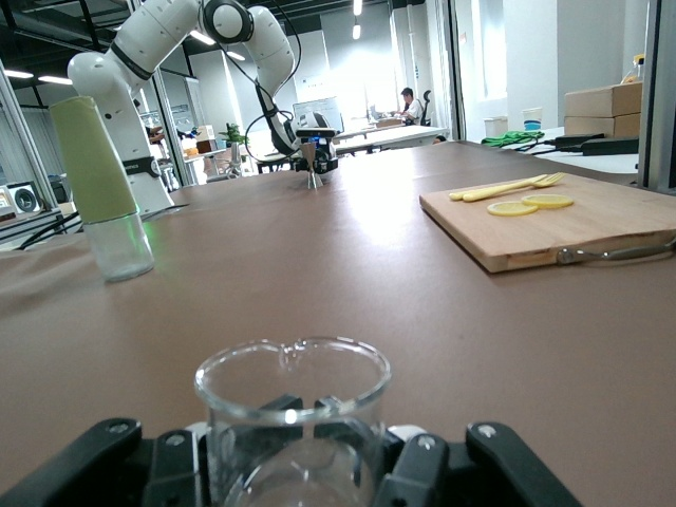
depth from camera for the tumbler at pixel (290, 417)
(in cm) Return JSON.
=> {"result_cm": 10.2}
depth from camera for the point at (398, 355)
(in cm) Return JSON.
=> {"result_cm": 27.1}
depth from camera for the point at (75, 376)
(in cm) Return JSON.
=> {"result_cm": 31.5}
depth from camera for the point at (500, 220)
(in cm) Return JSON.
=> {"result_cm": 46.2}
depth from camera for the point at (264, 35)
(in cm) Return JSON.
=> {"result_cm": 106.2}
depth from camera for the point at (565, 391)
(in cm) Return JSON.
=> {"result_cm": 21.2}
